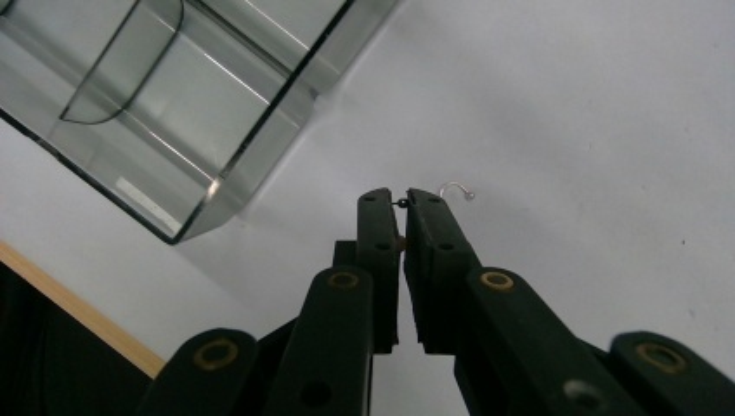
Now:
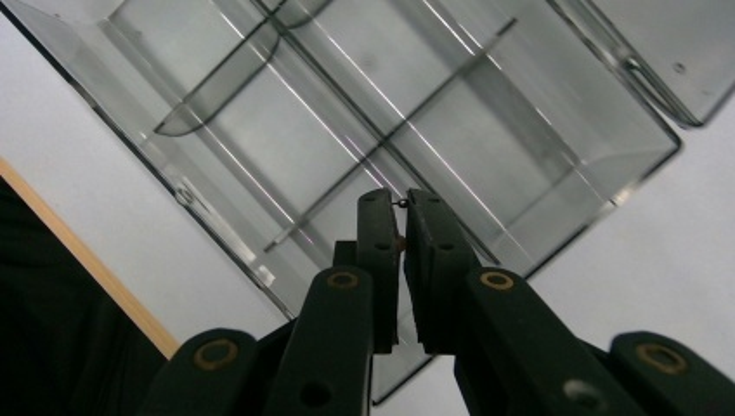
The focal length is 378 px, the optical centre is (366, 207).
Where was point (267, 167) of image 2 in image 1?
[81, 53]
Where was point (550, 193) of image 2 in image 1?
[382, 26]
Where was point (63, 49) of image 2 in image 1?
out of view
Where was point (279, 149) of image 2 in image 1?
[90, 31]
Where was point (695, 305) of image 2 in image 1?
[562, 123]
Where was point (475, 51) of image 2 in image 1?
out of view
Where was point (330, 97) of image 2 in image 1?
out of view
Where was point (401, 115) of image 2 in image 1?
out of view
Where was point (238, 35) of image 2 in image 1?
out of view
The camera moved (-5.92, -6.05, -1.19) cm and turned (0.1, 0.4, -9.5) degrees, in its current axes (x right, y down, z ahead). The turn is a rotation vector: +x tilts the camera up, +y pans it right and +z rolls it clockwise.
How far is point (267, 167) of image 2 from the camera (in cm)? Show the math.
In image 1: (81, 53)
Lens distortion: small
With the camera's turn undone = (81, 53) rotated by (-0.1, -0.4, 9.5) degrees = (107, 8)
Shift in x = 107 - 267 = -160 px
Pixels from centre = 107 - 366 = -259 px
Depth = (focal length * move right - pixels from centre * move ahead) / shift = (378 * (-5.92) - (-259) * (-1.19)) / (-160) = (-2237.76 - 308.21) / (-160) = -2545.97 / (-160) = 15.9 cm
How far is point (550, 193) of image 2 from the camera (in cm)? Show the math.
In image 1: (382, 26)
Lens distortion: small
With the camera's turn undone = (382, 26) rotated by (-0.1, -0.4, 9.5) degrees = (409, 32)
Shift in y = 32 - 193 = -161 px
Pixels from centre = 32 - 207 = -175 px
Depth = (focal length * move down - pixels from centre * move ahead) / shift = (378 * (-6.05) - (-175) * (-1.19)) / (-161) = (-2286.9 - 208.25) / (-161) = -2495.15 / (-161) = 15.5 cm
